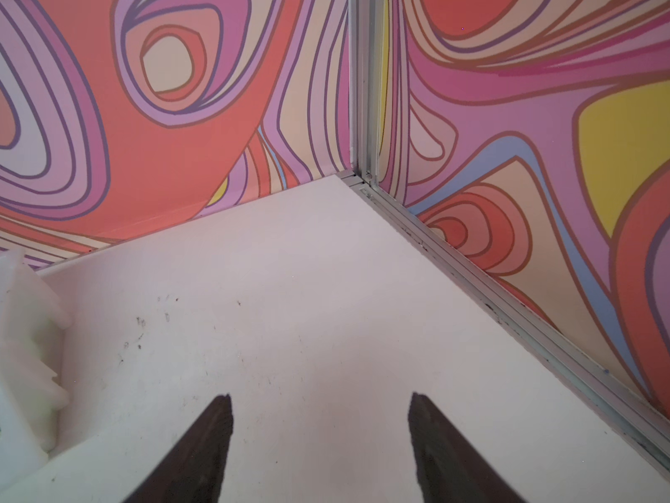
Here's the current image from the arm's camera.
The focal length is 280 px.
Operator: Judging by depth only, is the surface at 513,211 nearer to the viewer than the surface at 603,180? (Y/N)
Robot: N.
Operator: is the surface at 644,473 more distant from the lens than the surface at 468,63
(Y/N)
Robot: N.
Operator: The surface at 195,386 nearer to the lens than the surface at 452,224? (Y/N)
Robot: Y.
Operator: From where this photo was taken, how far away is the surface at 81,261?
Robot: 352 mm.
Operator: distance the surface at 452,224 and the surface at 468,63
Robot: 174 mm.
Operator: how far away is the surface at 644,473 from the surface at 81,261
Robot: 560 mm.
